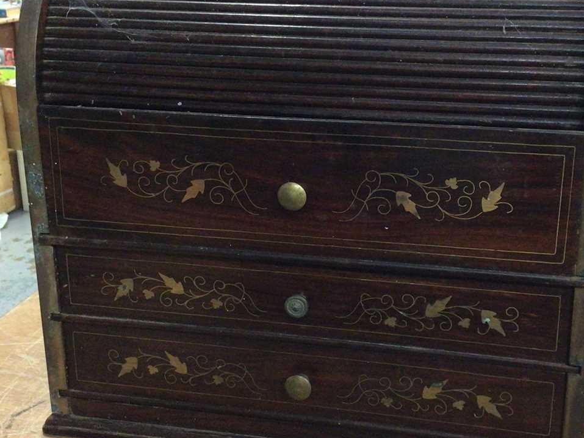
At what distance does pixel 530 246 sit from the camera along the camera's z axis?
1.01m

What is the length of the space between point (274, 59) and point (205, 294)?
38 centimetres

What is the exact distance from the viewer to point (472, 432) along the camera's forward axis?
1127mm

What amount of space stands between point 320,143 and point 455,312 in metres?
0.31

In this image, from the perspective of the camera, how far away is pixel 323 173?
1047 mm

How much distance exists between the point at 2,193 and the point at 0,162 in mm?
145

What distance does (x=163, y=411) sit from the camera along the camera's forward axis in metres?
1.27

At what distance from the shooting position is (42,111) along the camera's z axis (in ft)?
3.69

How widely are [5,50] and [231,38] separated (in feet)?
9.36

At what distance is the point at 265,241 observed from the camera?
1.11 meters

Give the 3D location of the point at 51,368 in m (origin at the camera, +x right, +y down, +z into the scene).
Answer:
(-0.39, 0.25, 1.27)

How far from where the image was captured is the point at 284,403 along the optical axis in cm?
120

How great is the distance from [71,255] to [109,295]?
0.09 metres

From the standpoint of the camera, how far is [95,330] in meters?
1.24

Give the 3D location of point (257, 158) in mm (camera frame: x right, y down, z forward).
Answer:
(-48, -85, 1068)

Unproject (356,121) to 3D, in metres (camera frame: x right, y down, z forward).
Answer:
(0.09, -0.13, 1.01)

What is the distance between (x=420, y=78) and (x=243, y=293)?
0.42 m

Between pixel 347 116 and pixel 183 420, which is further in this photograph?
pixel 183 420

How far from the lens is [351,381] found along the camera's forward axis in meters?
1.15

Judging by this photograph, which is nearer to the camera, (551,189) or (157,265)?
(551,189)

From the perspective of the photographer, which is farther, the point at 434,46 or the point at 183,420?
the point at 183,420
